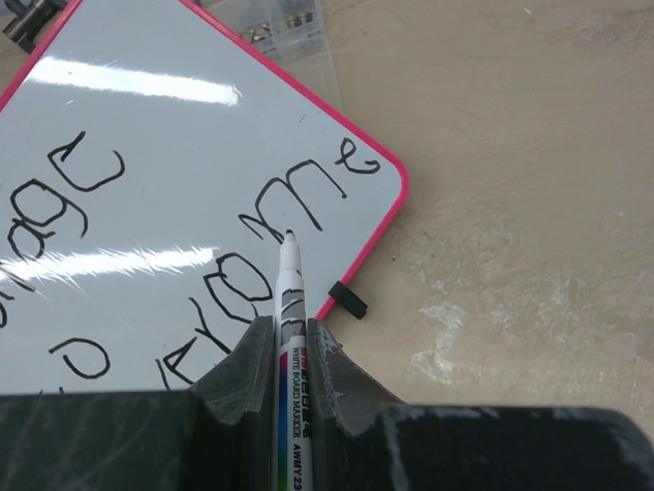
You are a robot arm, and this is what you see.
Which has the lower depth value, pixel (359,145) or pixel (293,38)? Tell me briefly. Of pixel (359,145) and pixel (293,38), the shallower in depth is pixel (359,145).
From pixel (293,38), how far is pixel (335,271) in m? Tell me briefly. The distance separating pixel (293,38) and pixel (335,271) is roughly 0.260 meters.
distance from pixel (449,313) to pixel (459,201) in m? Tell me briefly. Between pixel (449,313) and pixel (459,201), the distance is 0.092 meters.
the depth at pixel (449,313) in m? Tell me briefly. The camera is separated from pixel (449,313) by 0.347 meters.
